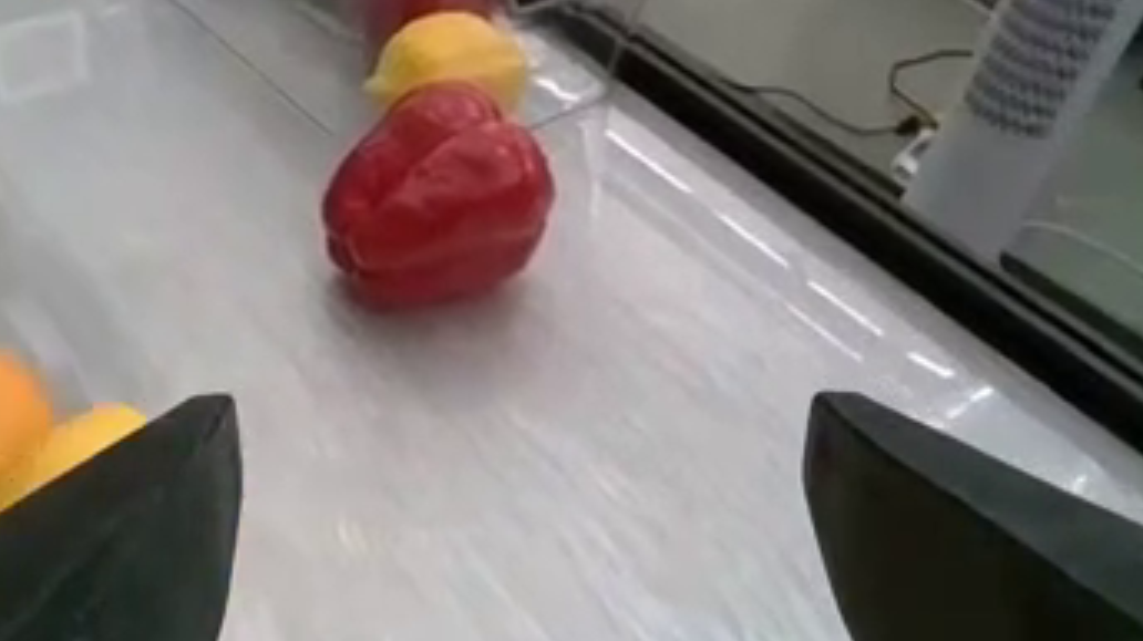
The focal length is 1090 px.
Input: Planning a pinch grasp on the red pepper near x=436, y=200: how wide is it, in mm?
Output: 80 millimeters
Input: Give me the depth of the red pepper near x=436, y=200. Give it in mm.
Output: 356 millimeters
